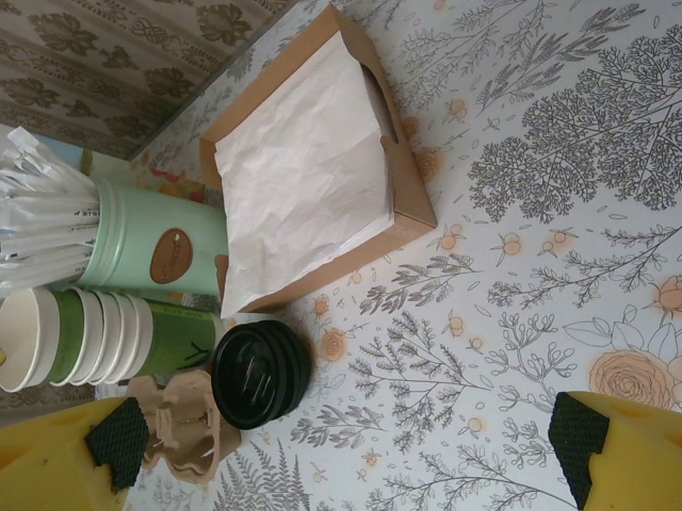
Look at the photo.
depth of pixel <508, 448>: 10.5 in.
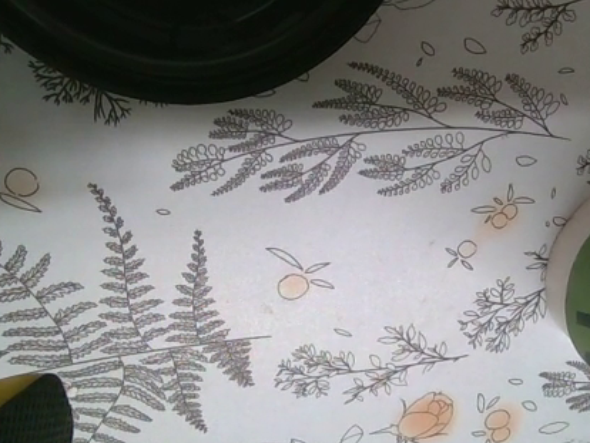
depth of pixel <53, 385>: 3.7 in.
